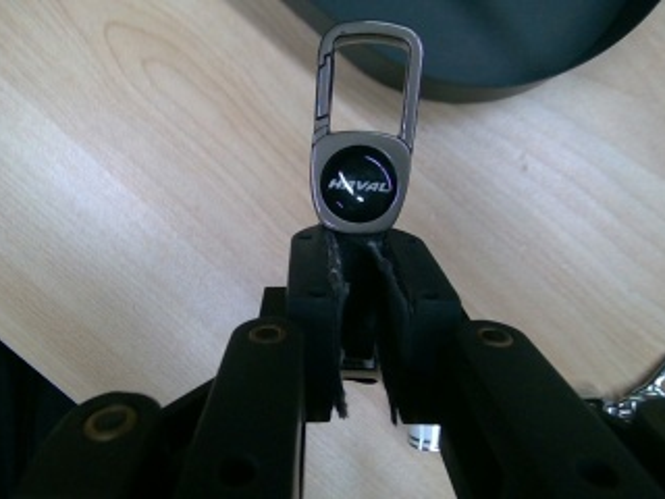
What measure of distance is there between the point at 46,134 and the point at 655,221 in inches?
10.60

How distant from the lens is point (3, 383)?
21.1cm

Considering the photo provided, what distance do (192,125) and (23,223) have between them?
0.087 meters

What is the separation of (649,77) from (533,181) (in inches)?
2.56

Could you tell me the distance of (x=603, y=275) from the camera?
205mm

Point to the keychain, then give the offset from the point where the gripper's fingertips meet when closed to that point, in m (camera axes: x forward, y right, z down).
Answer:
[360, 179], offset (-0.033, 0.000, -0.019)

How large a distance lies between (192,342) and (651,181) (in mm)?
215

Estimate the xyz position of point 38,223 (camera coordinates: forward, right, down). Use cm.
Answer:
(19.4, -13.0, -1.1)

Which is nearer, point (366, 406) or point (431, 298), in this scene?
point (431, 298)

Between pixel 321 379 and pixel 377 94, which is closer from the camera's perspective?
pixel 321 379

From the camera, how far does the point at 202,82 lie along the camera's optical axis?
190mm

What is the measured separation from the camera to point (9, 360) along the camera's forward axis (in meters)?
0.209

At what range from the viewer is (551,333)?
20.7cm

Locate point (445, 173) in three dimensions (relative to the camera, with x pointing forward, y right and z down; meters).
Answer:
(0.198, 0.049, -0.033)

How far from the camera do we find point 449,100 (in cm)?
19.1

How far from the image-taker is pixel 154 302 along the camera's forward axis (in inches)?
7.83

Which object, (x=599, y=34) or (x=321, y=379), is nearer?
(x=321, y=379)

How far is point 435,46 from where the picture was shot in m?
0.191
